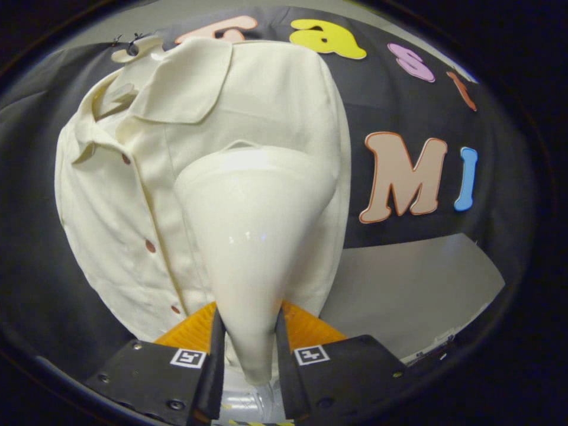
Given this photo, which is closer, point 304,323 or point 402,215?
point 304,323

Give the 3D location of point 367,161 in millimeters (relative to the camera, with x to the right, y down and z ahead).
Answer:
(219, -148, 439)

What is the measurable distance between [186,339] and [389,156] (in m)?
0.533

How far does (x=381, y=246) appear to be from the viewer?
369 millimetres

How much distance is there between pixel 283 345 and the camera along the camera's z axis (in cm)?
7.3

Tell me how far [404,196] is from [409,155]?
0.132 metres

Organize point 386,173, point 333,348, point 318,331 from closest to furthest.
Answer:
point 333,348 → point 318,331 → point 386,173

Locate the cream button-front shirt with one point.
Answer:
(118, 195)

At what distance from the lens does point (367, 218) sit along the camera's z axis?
19.59 inches

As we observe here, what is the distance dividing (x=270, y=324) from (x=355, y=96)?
576 millimetres

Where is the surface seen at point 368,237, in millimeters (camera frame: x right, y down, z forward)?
(258, 81, 530)

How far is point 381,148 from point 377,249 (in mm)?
277

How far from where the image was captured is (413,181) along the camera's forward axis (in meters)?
0.439

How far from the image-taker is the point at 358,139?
0.418 meters

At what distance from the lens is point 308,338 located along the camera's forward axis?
0.080 meters

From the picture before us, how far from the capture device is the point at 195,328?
8.3 cm

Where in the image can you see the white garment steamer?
(251, 236)

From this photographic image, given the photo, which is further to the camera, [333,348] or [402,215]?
[402,215]

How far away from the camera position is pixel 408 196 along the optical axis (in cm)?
46.1
